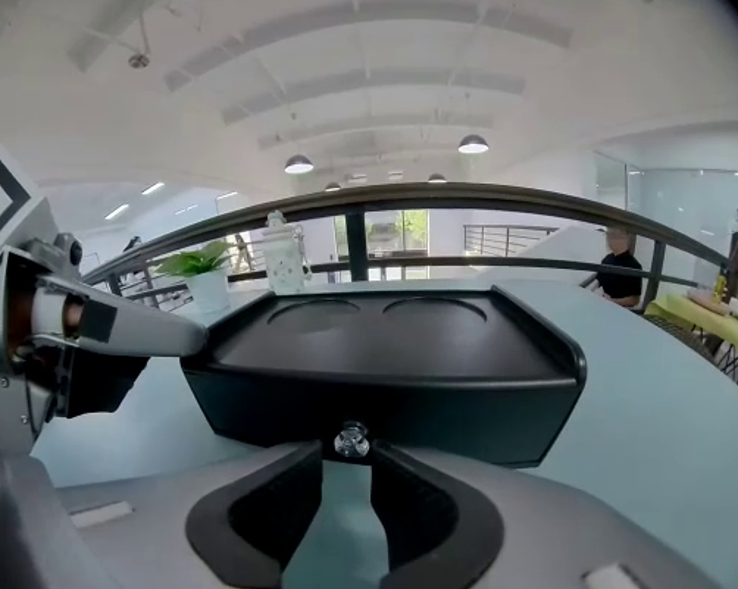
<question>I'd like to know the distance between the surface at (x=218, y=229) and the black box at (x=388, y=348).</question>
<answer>It's about 0.87 meters.</answer>
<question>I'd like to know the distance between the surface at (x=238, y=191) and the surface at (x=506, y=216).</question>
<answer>It's about 6.06 meters.</answer>
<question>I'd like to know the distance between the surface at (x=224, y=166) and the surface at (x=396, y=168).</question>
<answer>It's about 4.40 meters.</answer>
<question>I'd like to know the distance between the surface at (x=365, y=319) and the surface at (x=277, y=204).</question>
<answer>It's about 0.69 meters.</answer>
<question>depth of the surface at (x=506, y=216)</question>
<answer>It's 4.78 meters away.</answer>
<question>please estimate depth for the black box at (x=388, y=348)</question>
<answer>I'd say 0.13 meters.</answer>
